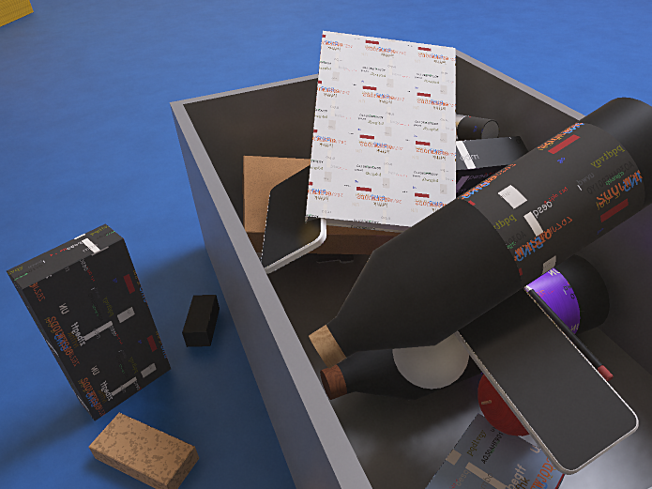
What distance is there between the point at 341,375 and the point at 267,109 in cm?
36.0

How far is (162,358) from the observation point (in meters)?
0.589

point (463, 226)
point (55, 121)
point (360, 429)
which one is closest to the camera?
point (463, 226)

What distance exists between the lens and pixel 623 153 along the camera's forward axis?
0.388 m

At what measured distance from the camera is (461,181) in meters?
0.619

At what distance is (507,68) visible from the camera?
1.275 m

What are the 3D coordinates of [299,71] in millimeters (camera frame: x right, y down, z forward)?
(-65, -429, 1329)

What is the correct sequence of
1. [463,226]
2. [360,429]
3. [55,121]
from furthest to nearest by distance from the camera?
[55,121] > [360,429] > [463,226]

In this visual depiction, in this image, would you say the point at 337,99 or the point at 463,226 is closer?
the point at 463,226

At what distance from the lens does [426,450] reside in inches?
19.90

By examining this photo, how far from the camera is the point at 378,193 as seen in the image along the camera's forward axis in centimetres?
52.4

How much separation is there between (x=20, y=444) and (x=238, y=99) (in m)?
0.447

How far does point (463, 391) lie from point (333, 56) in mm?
380

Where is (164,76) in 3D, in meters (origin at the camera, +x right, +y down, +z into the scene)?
(-0.405, -0.421, 1.351)

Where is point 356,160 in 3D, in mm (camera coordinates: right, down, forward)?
(31, -83, 533)

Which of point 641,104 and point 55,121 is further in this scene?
point 55,121

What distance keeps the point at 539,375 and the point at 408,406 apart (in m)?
0.168

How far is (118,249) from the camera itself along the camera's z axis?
1.617 feet

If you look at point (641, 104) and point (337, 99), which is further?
point (337, 99)

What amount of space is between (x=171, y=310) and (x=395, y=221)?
1.081ft

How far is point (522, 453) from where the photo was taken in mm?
468

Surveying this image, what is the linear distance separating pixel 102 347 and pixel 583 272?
0.499m

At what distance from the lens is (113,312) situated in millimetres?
518
